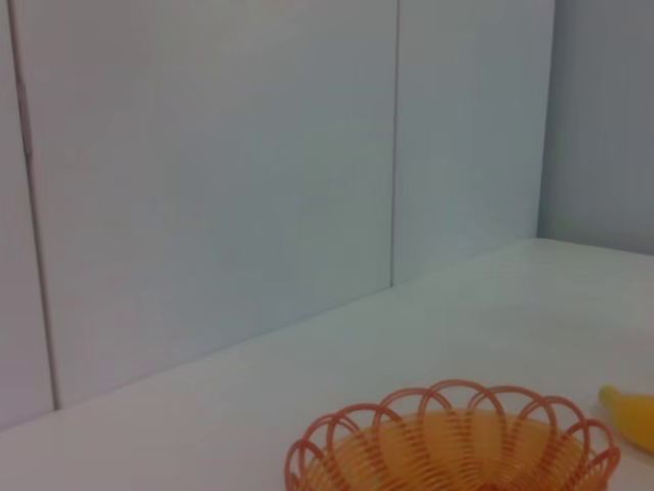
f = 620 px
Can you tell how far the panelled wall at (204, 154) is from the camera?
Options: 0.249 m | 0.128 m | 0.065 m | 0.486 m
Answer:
0.486 m
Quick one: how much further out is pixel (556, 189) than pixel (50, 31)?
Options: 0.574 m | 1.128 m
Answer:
0.574 m
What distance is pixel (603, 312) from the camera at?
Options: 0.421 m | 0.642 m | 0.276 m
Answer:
0.642 m
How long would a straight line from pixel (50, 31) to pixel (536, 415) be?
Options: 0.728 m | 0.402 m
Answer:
0.402 m
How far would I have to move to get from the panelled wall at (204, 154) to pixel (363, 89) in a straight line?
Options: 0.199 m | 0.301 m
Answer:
0.199 m
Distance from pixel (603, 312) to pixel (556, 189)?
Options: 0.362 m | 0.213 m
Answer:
0.362 m
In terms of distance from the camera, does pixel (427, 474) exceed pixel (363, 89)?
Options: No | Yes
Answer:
No
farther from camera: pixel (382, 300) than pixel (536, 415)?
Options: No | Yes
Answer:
Yes
